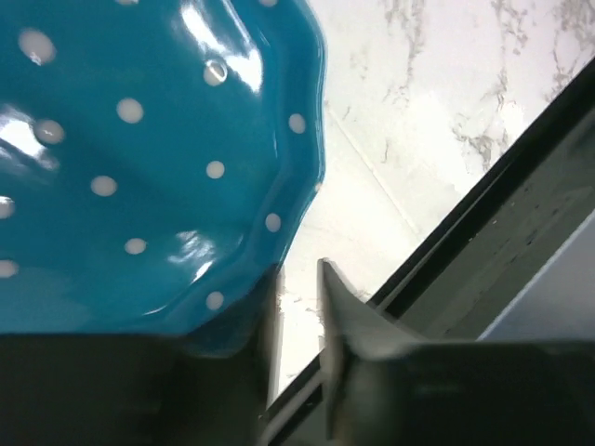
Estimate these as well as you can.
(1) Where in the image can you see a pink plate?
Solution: Not found.
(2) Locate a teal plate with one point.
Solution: (140, 158)
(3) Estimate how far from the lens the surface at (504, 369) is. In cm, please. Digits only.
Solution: 3.2
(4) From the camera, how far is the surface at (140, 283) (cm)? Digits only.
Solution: 15.9
